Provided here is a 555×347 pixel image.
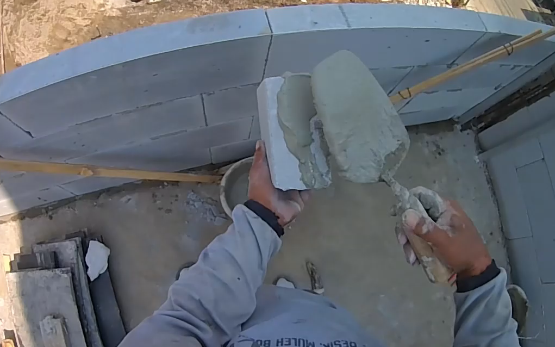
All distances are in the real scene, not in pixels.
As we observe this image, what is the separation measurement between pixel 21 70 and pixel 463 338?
884 millimetres

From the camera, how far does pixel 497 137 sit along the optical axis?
150.5cm

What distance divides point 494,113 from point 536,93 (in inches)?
12.86

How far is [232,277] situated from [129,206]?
1.071 m

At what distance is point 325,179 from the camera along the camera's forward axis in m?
0.432

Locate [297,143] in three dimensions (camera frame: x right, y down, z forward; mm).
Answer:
(24, -36, 414)

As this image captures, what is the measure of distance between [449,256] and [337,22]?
0.523 metres

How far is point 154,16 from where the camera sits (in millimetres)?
6379

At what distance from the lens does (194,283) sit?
0.365 metres

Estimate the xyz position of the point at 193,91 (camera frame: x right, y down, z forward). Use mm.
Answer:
(-201, -195, 768)

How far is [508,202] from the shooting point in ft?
4.757

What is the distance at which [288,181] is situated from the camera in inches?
16.89

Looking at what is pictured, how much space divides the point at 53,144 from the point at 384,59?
0.922 m

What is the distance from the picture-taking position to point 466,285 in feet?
1.122

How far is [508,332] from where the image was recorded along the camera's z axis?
0.972 ft

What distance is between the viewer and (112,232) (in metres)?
1.282

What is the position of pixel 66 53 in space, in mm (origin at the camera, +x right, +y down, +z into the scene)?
(-416, -238, 534)

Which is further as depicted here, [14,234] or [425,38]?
[14,234]

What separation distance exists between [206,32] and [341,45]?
0.315 m
